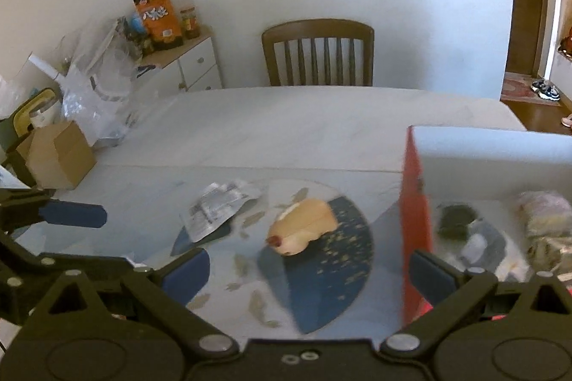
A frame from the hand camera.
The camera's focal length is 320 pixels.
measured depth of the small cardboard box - 45.1 cm
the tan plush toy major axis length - 7.9 cm
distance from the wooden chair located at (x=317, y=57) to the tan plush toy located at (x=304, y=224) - 110.9 cm
